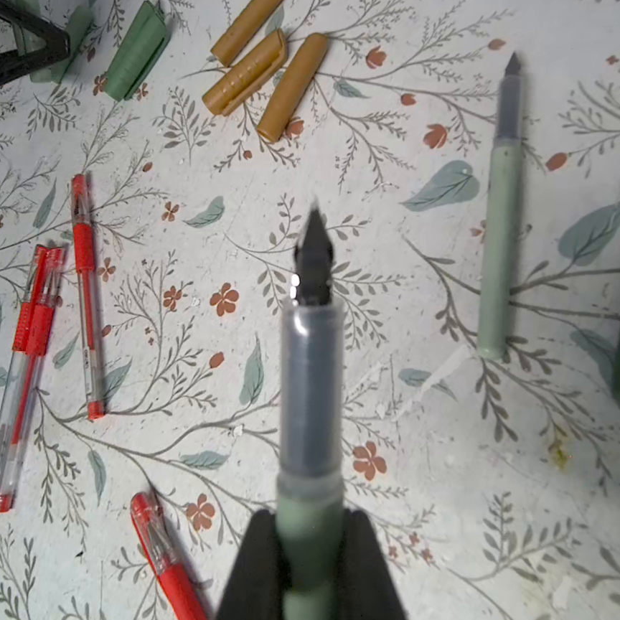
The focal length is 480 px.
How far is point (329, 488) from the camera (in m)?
0.072
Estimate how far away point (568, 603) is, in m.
0.162
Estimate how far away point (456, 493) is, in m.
0.184
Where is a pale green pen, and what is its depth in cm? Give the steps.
Location: (507, 153)
Edges: (490, 358), (514, 55)
Apparent size = sqrt((514 - 490)**2 + (358 - 55)**2) = 304 px
Physical size ~ 12.3 cm
Distance = focal length * physical size / apparent size = 480 * 12.3 / 304 = 19.4 cm
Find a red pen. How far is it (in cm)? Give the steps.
Location: (82, 215)
Edges: (78, 174), (97, 418)
Apparent size = sqrt((97 - 78)**2 + (418 - 174)**2) = 245 px
Physical size ~ 14.8 cm
Distance = focal length * physical size / apparent size = 480 * 14.8 / 245 = 29.0 cm
